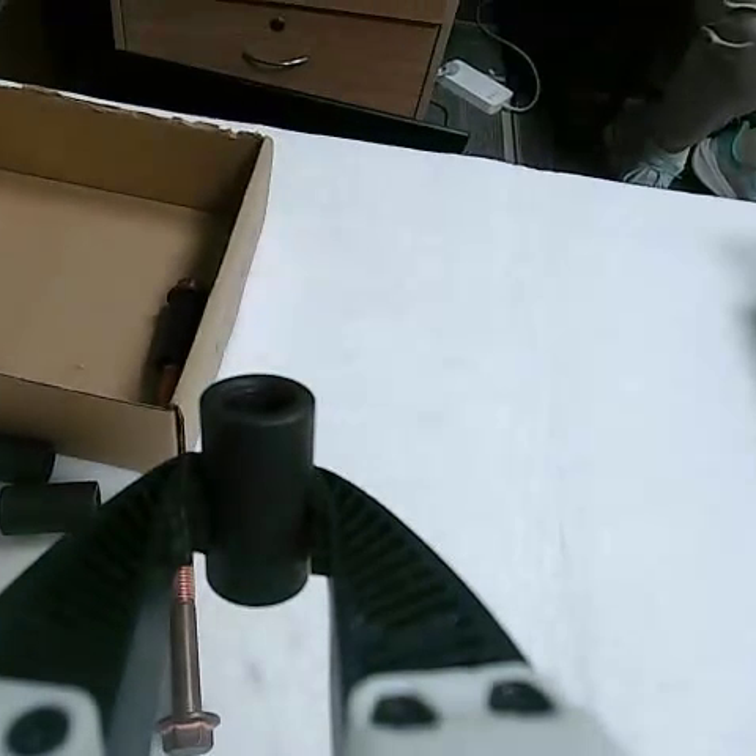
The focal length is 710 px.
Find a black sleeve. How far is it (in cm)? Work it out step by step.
Location: (259, 481)
Edges: (208, 490), (307, 490)
Apparent size = 307 - 208 = 99 px
True size: about 1.7 cm
Distance from the camera = focal length * true size / apparent size = 710 * 1.7 / 99 = 12.2 cm
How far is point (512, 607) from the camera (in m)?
0.264
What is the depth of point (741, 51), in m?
1.071
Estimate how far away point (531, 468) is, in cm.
29.8
